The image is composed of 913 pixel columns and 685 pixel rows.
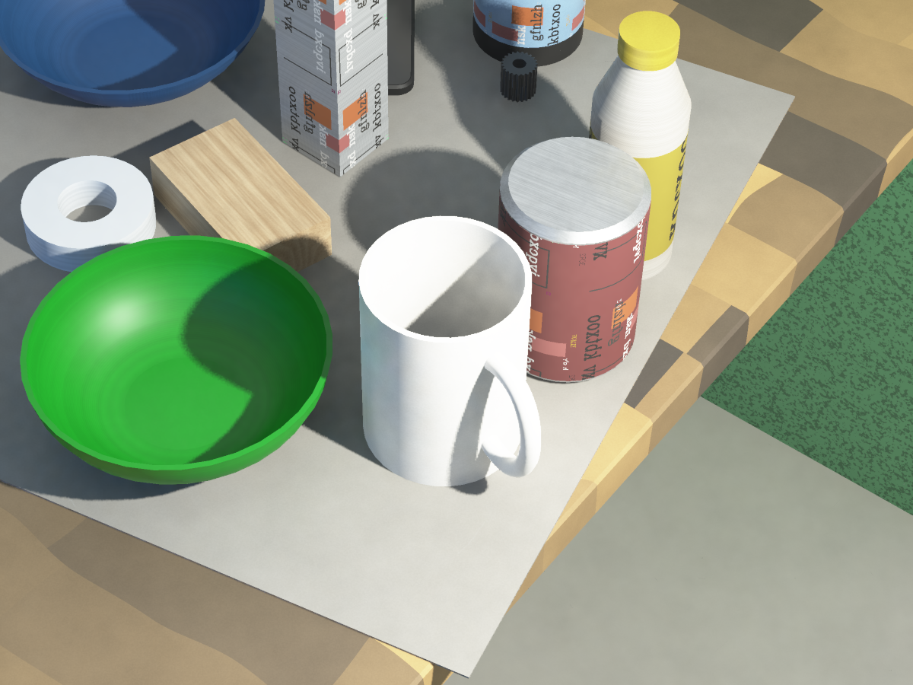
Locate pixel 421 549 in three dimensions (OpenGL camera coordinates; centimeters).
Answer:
(-1.7, -9.9, -100.8)

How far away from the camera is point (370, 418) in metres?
1.03

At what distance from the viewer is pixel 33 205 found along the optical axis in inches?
44.47

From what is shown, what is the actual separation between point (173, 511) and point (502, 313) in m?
0.19

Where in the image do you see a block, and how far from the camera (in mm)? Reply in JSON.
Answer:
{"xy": [240, 195], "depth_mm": 1123}

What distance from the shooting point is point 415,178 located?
1.18 metres

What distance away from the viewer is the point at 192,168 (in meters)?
1.14

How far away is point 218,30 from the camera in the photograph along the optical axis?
1241 millimetres

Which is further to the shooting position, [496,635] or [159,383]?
[496,635]

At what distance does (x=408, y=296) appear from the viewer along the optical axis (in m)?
1.04

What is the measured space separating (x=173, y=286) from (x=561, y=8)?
0.958 feet

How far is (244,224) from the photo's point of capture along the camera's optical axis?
110.9 centimetres

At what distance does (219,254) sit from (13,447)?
0.14 metres

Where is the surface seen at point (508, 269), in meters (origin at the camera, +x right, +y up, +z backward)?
(0.025, 0.035, -1.006)

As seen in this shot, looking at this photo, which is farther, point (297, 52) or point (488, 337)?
point (297, 52)

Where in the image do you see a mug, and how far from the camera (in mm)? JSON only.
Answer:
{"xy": [447, 383], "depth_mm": 973}

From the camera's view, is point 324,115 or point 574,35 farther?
point 574,35

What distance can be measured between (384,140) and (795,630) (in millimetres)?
818

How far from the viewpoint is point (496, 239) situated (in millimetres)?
1000
